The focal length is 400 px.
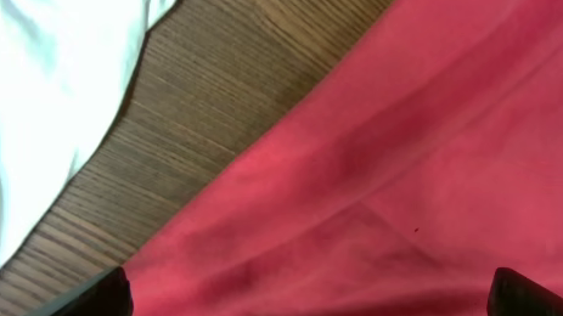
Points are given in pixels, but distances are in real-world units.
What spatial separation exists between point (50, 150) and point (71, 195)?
2.3 centimetres

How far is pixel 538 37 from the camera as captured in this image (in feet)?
0.64

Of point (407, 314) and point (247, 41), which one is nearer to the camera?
point (247, 41)

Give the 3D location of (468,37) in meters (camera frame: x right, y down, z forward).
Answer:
(0.095, -0.061, 0.190)

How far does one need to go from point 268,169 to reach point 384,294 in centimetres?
10.4

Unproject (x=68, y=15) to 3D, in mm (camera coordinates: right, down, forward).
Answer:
(-85, -57, 163)

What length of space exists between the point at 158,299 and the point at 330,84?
140 millimetres

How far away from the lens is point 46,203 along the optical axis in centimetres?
18.5

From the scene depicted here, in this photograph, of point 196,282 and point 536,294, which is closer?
point 536,294

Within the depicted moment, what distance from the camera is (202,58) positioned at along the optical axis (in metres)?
0.18

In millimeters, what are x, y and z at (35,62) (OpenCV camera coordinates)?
(-99, -39, 166)

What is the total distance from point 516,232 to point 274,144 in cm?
15.7

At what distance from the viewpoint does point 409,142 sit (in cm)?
20.2

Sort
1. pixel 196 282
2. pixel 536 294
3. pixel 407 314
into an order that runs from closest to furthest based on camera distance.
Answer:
pixel 536 294 < pixel 196 282 < pixel 407 314

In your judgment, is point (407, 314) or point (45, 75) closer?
point (45, 75)

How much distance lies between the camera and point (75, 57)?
0.551 feet

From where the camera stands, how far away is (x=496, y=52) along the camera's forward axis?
7.64 inches

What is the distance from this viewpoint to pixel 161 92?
0.594 feet

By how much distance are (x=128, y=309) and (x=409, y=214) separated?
0.517 feet

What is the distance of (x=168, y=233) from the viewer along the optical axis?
0.657 ft

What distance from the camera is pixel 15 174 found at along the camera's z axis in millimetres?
179

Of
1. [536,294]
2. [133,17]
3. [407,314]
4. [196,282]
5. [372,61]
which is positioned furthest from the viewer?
[407,314]

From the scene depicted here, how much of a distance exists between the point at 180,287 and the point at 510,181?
0.625ft
